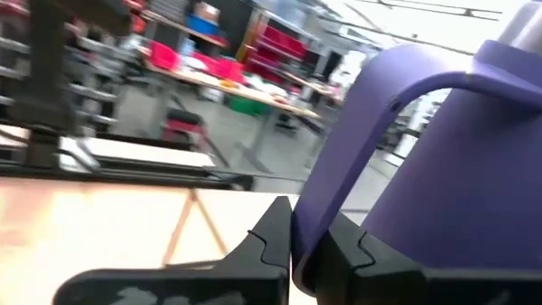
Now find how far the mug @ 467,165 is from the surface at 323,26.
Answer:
It comes to 182.9 inches.
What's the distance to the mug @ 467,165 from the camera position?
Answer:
Depth: 3.6 inches.
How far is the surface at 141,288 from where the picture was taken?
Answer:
Approximately 1.4 inches.
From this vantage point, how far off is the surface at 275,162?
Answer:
I'd say 132.4 inches.
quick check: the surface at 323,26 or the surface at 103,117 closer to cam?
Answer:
The surface at 103,117 is nearer the lens.
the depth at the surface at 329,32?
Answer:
Close to 168.7 inches.
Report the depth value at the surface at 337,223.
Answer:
It's roughly 3.1 inches from the lens.
